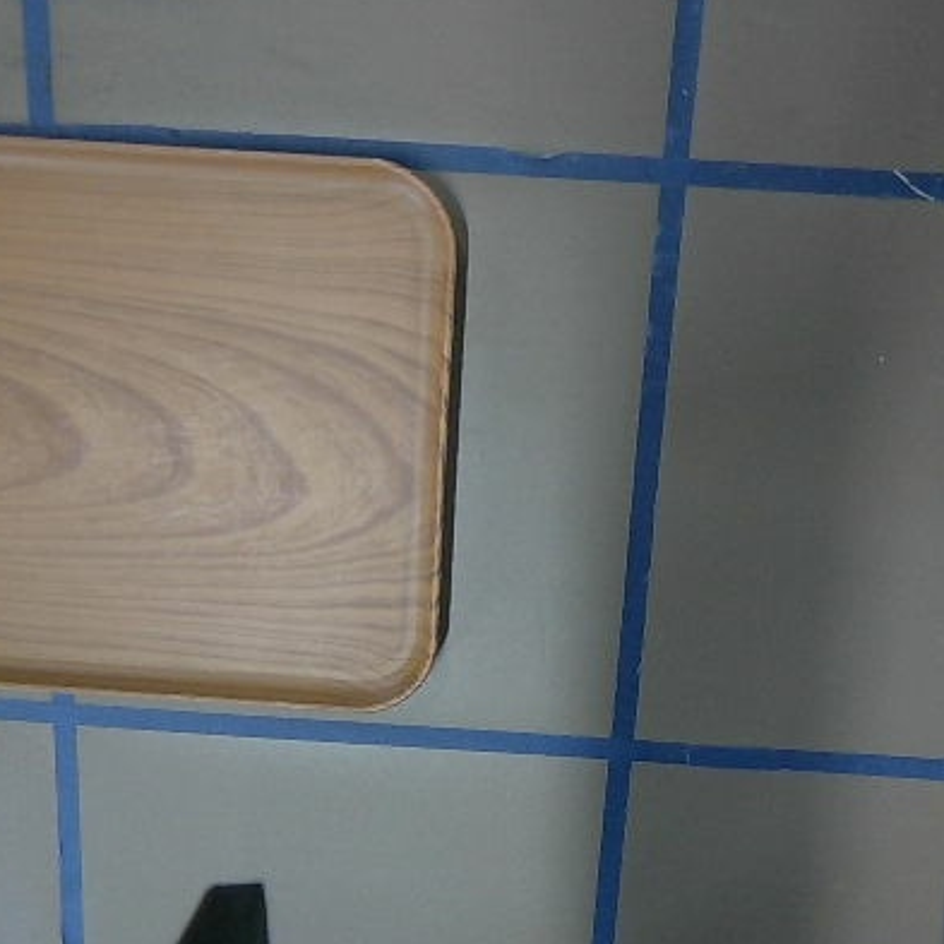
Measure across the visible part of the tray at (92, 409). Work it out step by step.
Physical size ≈ 22.6 cm
Opposite edges: (70, 687), (104, 145)
Size in the image = √((104 − 70)² + (687 − 145)²) = 543 px
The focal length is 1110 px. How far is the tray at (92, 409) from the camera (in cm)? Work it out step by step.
Depth = focal length × physical size ÷ size in the image = 1110 × 22.6 ÷ 543 = 46.2 cm
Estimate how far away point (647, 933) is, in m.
0.506
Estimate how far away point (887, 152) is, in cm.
42.2
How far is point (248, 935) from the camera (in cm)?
13.7
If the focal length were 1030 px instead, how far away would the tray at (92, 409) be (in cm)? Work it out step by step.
Depth = focal length × physical size ÷ size in the image = 1030 × 22.6 ÷ 543 = 42.9 cm
